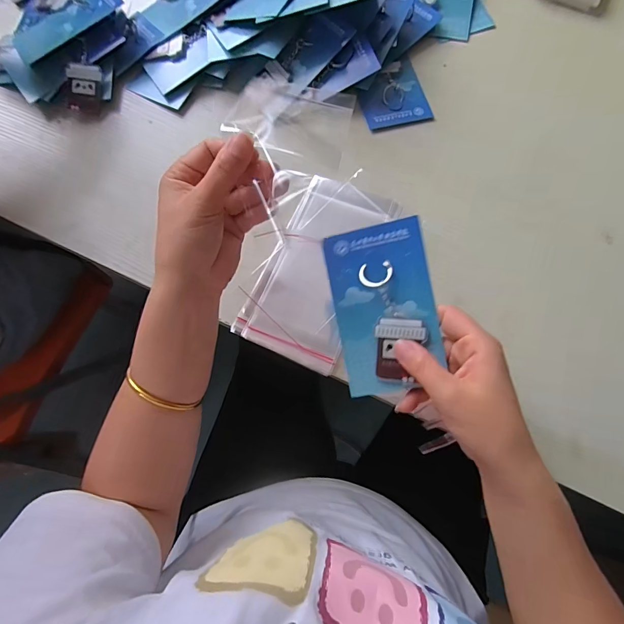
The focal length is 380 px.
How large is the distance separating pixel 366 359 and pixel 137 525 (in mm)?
217

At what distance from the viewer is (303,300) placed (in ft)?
1.254

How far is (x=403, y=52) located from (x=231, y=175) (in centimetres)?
35.6

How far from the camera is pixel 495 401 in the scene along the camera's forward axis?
253mm

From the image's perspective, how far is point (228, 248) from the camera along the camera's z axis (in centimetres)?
29.9

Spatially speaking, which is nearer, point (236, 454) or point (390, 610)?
point (390, 610)

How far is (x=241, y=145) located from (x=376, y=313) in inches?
6.28

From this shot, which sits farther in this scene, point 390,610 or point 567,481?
point 567,481

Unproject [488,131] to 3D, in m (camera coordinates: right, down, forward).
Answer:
(0.210, -0.214, 0.450)

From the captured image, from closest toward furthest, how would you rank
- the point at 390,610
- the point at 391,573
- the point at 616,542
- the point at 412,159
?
the point at 390,610
the point at 391,573
the point at 412,159
the point at 616,542

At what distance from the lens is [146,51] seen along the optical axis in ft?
1.530

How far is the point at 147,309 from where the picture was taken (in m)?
0.284

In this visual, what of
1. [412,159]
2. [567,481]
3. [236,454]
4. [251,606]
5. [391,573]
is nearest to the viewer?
[251,606]

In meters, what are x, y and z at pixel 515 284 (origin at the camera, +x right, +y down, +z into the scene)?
(0.219, -0.029, 0.409)

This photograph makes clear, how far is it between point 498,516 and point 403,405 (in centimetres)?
10.7

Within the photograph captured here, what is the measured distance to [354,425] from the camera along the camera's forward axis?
0.788m

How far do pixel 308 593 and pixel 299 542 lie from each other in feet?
0.117

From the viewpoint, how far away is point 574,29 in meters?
0.495

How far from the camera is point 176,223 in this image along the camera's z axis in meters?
0.267

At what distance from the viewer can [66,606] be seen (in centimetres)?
20.5

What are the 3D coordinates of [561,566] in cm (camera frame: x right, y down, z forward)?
(17.2, 17.5, 26.0)

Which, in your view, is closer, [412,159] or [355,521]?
[355,521]

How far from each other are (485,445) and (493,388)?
1.48 inches
